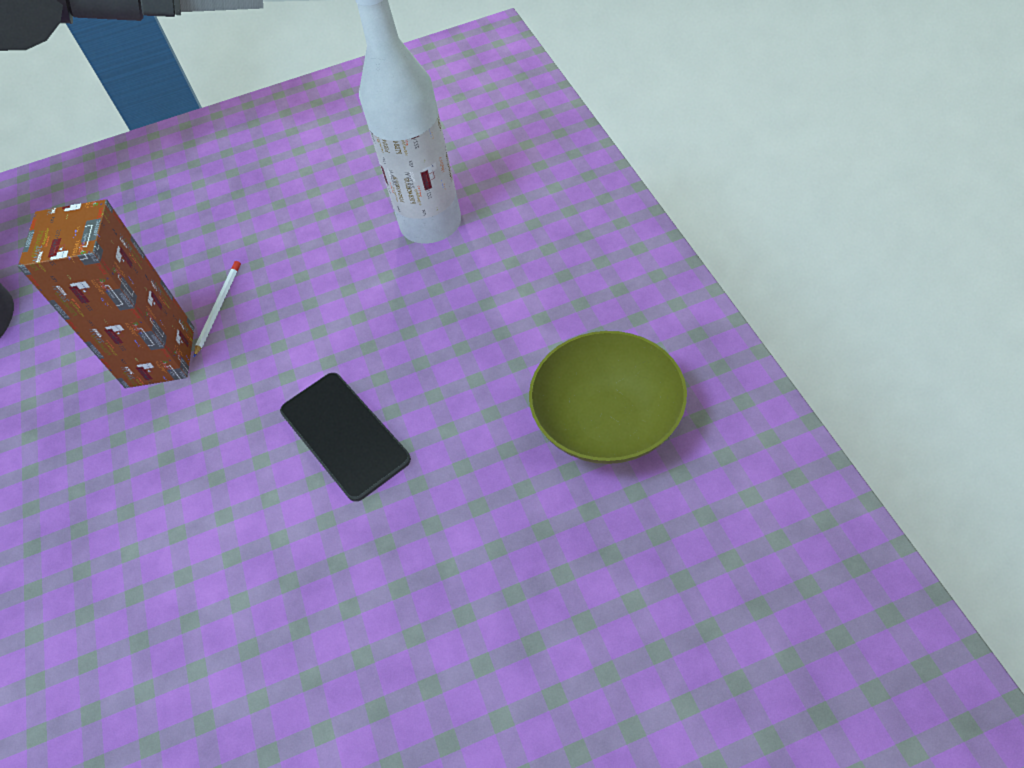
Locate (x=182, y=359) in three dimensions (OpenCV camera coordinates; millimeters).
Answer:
(-357, -27, 885)

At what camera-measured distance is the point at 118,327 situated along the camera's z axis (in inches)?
32.03

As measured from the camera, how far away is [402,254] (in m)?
0.963

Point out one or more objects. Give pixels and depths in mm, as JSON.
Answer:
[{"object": "phone", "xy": [345, 436], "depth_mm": 814}, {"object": "pencil", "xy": [217, 307], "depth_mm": 938}]

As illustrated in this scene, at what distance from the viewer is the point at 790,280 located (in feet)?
6.571

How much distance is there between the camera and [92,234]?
74.7 cm

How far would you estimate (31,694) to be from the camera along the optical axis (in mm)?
707

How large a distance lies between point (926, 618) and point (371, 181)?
783mm

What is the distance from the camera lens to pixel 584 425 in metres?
0.795

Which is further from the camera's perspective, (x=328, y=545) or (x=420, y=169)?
(x=420, y=169)

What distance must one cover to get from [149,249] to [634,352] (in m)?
0.625

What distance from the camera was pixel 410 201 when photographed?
91.6 centimetres

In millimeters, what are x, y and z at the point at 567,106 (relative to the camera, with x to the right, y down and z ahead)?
(74, -369, 1087)

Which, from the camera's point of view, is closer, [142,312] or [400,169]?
[142,312]

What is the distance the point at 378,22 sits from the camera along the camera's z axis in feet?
2.511

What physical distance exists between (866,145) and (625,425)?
1828mm

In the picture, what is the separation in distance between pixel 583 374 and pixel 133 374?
1.574 ft

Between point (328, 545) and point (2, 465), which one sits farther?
point (2, 465)
